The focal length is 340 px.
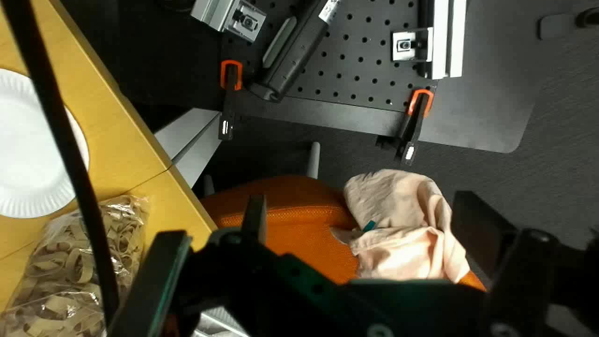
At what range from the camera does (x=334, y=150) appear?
4.224ft

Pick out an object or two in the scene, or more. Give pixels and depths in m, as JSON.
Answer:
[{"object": "yellow bench", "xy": [113, 149], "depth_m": 0.511}, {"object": "peach cloth", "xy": [402, 225], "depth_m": 0.538}, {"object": "white paper plate", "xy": [33, 144], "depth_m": 0.508}, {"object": "orange chair", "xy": [299, 234], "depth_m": 0.896}]

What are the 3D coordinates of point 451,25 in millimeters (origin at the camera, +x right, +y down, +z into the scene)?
(192, -181, 433)

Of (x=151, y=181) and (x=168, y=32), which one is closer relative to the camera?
(x=168, y=32)

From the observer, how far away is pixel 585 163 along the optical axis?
1.279 meters

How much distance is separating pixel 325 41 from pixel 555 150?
47.62 inches

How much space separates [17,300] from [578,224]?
174.9 centimetres

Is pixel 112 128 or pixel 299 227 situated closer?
pixel 112 128

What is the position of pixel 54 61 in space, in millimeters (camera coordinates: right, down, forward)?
(-332, -145, 466)

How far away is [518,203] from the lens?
1347 millimetres

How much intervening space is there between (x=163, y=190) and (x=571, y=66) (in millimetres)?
1330

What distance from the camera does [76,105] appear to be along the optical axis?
488 millimetres

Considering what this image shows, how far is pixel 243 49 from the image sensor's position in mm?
472

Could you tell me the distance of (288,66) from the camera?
44.2 centimetres

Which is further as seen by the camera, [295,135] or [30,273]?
[295,135]

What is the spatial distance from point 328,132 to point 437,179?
457mm

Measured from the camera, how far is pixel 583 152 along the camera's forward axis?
49.71 inches

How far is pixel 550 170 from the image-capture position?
1293 mm
